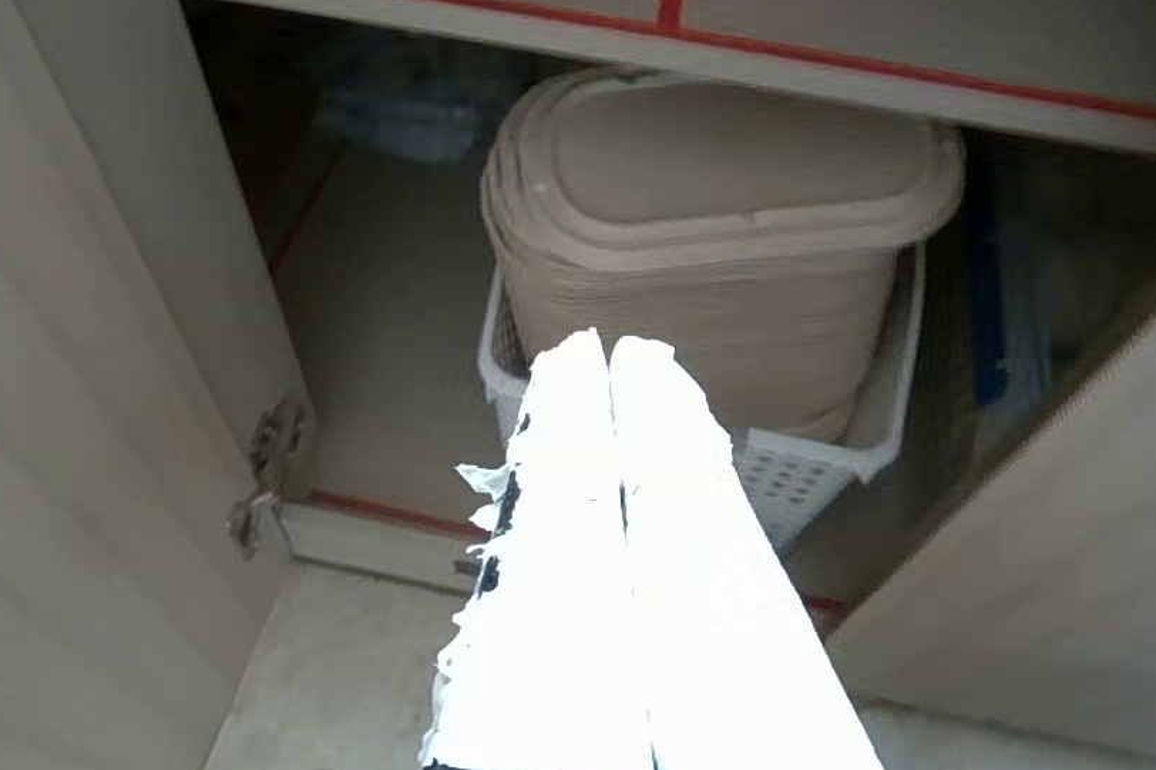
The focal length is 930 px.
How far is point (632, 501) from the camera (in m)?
0.10
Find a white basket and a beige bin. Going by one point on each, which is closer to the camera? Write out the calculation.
White basket: at (796, 470), depth ≈ 57.1 cm
Beige bin: at (708, 211), depth ≈ 46.7 cm
Depths: 46.7 < 57.1
Closer: beige bin
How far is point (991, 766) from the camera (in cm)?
71.7
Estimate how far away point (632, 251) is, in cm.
46.6
